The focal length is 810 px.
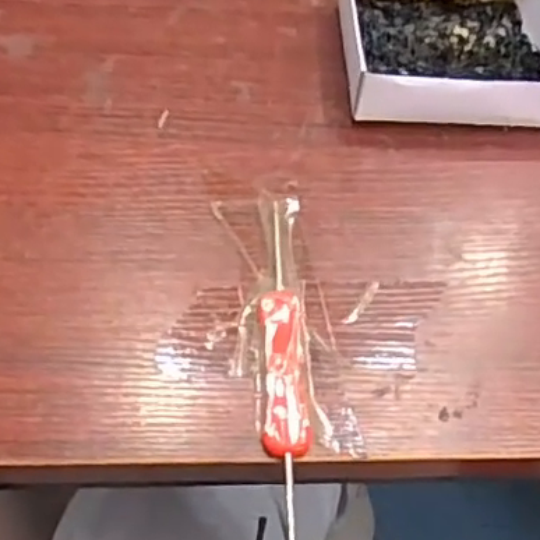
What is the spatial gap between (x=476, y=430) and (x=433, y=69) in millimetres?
188

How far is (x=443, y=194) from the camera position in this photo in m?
0.355

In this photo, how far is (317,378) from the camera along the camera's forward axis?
0.291 m

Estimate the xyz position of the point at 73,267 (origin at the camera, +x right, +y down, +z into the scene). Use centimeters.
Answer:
(-7.6, -0.1, 31.6)

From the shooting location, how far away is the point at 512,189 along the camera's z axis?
1.178ft

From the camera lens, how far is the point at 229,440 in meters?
0.276

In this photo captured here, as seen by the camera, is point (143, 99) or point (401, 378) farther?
point (143, 99)

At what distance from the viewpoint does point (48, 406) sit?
281mm

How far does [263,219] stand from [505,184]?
112mm

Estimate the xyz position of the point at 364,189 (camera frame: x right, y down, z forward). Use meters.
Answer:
(0.042, -0.036, 0.355)

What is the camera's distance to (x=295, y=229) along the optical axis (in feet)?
1.101

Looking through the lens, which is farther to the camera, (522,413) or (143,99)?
(143,99)

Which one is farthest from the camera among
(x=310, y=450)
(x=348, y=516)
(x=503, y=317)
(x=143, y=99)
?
(x=348, y=516)

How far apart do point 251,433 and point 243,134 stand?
5.82 inches

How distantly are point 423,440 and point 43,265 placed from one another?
15.7 cm

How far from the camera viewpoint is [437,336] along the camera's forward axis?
1.006 feet

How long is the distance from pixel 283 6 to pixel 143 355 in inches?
8.78

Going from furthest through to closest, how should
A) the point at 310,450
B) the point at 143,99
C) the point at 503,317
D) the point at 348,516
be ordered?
1. the point at 348,516
2. the point at 143,99
3. the point at 503,317
4. the point at 310,450

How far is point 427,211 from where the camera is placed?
13.73 inches

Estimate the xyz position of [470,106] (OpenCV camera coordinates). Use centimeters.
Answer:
(9.3, -7.6, 37.4)

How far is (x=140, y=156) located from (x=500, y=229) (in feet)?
0.520

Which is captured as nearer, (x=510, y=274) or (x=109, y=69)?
(x=510, y=274)

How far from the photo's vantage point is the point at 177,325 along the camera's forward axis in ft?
0.994
